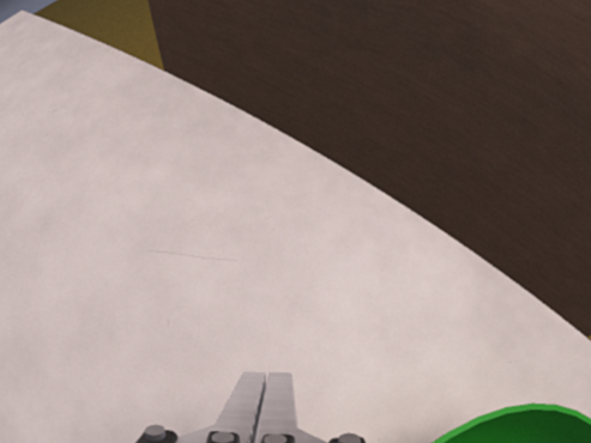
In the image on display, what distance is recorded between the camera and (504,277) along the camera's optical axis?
225 millimetres

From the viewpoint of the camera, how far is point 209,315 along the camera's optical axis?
207 millimetres

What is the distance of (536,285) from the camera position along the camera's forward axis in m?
0.62

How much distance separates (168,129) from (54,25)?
417 mm

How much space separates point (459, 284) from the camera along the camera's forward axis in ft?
0.73

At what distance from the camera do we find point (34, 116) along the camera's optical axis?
31.0 cm

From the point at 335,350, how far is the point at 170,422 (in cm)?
10.5

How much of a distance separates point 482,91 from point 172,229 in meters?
0.47

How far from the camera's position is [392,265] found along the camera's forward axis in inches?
9.00

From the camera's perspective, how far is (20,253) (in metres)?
0.22

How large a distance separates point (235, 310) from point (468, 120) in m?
0.48

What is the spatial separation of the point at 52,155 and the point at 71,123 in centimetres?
4.2

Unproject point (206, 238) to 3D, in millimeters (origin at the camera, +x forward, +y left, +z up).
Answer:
(235, 60, -11)

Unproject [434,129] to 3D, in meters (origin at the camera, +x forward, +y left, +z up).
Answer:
(0.568, -0.237, 0.160)

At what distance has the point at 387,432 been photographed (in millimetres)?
171

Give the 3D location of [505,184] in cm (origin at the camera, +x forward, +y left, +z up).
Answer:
(53.6, -35.8, 6.7)

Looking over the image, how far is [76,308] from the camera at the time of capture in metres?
0.20
